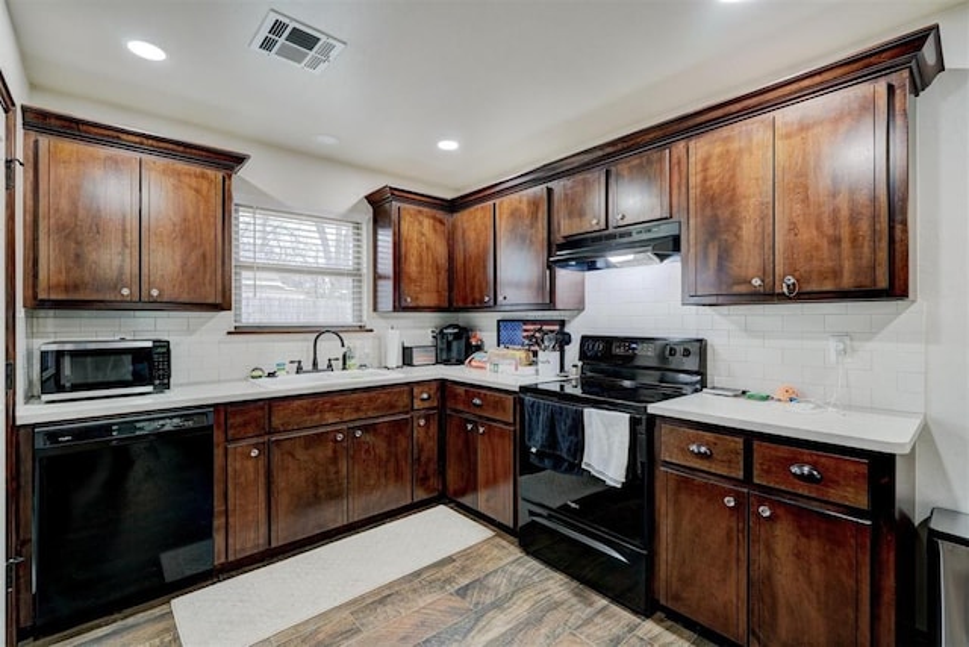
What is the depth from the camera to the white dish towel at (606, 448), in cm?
225.2
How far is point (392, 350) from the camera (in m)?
3.723
